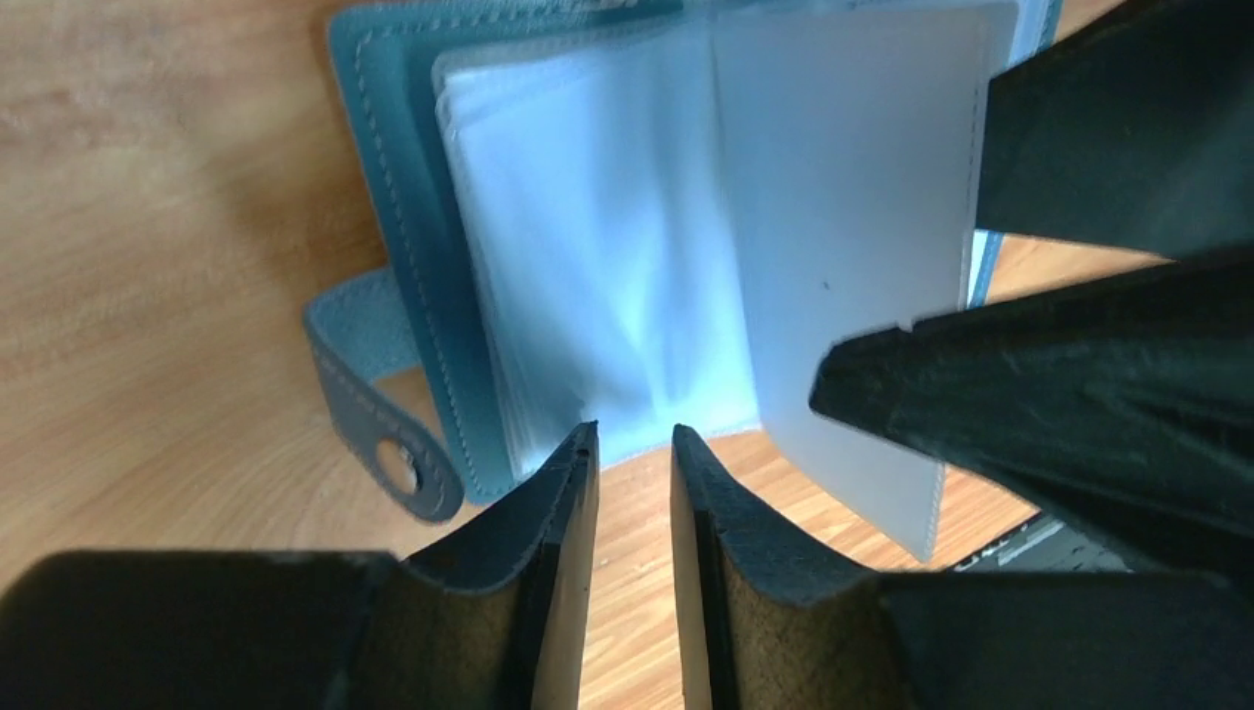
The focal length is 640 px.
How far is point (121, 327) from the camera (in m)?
0.10
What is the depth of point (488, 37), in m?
0.10
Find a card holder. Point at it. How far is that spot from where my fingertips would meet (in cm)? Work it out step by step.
Where the fingertips would meet: pixel (632, 436), depth ≈ 14.9 cm
Card holder: pixel (503, 303), depth ≈ 11.8 cm
Forward = object depth − fingertip depth = 11.8 − 14.9 = -3.1 cm
Right of the fingertips ≈ -2.3 cm
Down from the fingertips ≈ -2.8 cm
Straight-line distance = √(forward² + right² + down²) = √((-3.1)² + (-2.3)² + (-2.8)²) = 4.8 cm
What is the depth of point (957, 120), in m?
0.08
